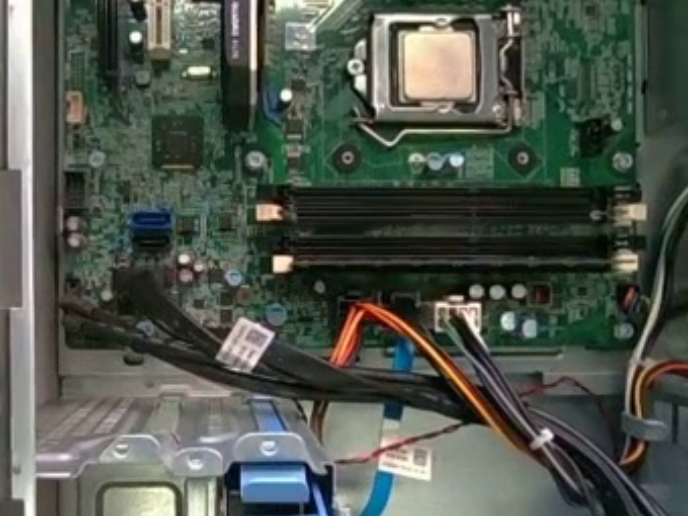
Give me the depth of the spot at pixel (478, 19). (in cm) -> 35.1 centimeters or so.
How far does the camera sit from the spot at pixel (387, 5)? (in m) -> That's 0.350 meters.
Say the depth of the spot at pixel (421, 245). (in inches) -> The depth is 13.3 inches.
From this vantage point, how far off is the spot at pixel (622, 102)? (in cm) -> The spot at pixel (622, 102) sits about 36.5 centimeters away.
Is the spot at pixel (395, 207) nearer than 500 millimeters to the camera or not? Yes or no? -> Yes.
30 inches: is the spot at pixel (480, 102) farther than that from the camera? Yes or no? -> No.
